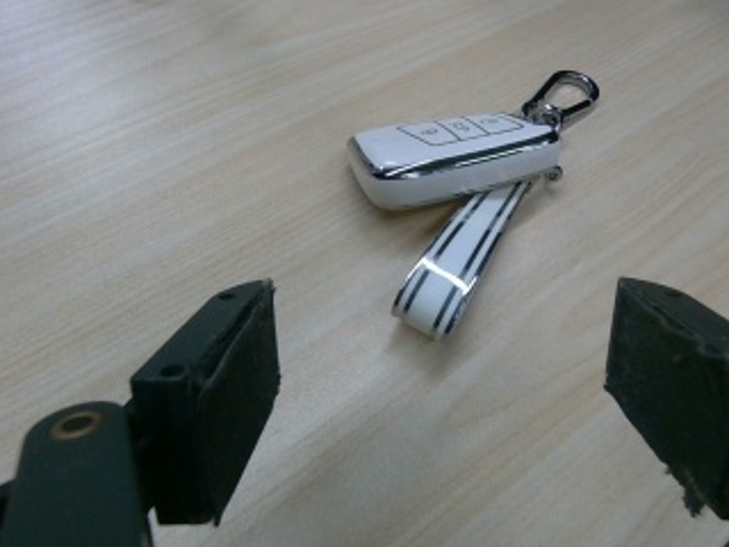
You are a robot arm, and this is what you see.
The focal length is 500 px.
Input: Viewing this photo the right way up, on which side of the carabiner clip does the white key fob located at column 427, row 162 appear: right or left?
A: left B: right
Output: A
Input: Which direction, left or right as seen in the image, should the carabiner clip be nudged to get it farther from the white key fob?
A: left B: right
Output: B
